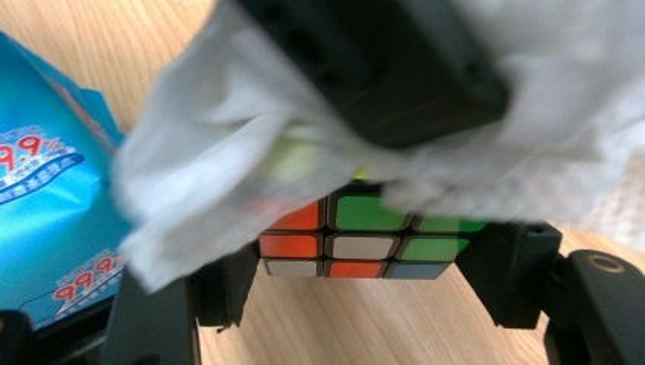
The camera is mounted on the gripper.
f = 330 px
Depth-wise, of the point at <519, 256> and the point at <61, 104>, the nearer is the point at <519, 256>.
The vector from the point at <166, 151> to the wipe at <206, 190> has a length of 13 millimetres.
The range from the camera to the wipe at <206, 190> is 55 millimetres.
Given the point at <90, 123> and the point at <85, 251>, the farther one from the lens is the point at <90, 123>.
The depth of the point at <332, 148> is 57 millimetres.
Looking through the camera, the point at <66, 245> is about 107 millimetres away.
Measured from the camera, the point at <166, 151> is 61 millimetres away.
